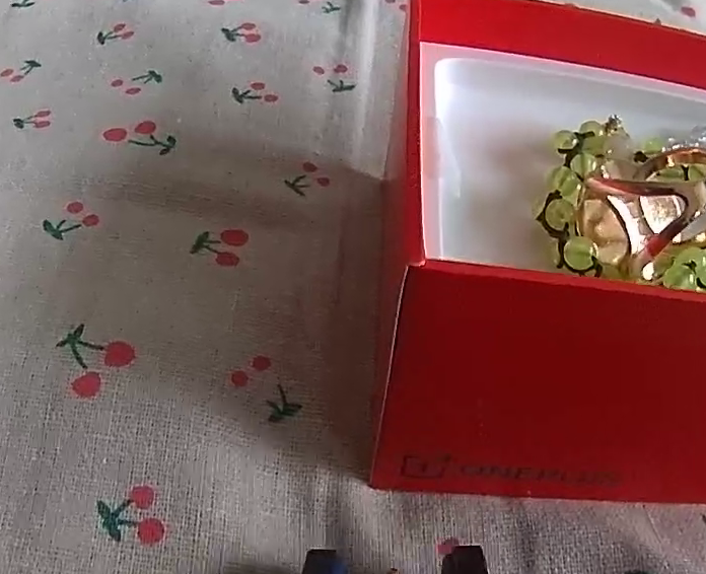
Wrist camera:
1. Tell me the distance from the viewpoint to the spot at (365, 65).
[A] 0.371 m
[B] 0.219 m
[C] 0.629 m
[B] 0.219 m
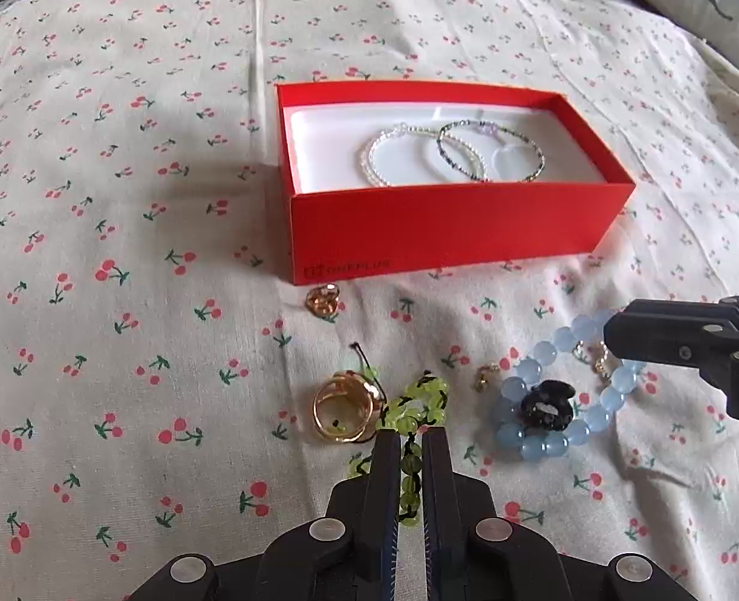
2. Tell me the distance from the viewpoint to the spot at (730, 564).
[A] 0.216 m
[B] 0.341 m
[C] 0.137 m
[C] 0.137 m
